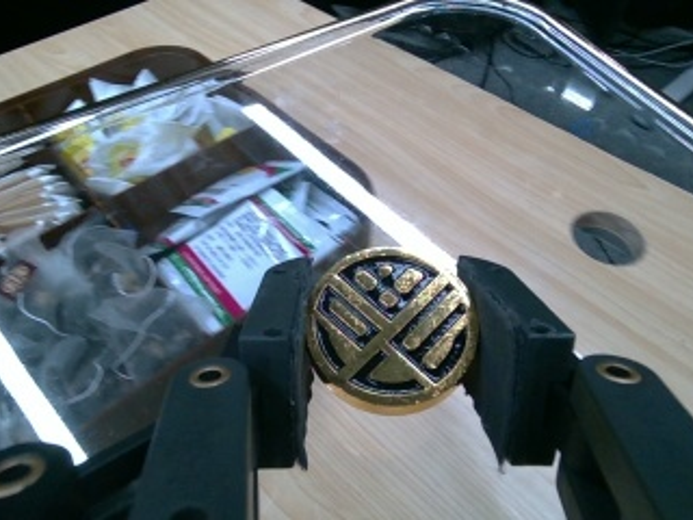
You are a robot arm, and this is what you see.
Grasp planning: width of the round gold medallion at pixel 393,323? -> about 2.9 centimetres
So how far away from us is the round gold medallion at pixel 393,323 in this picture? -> about 8.1 centimetres
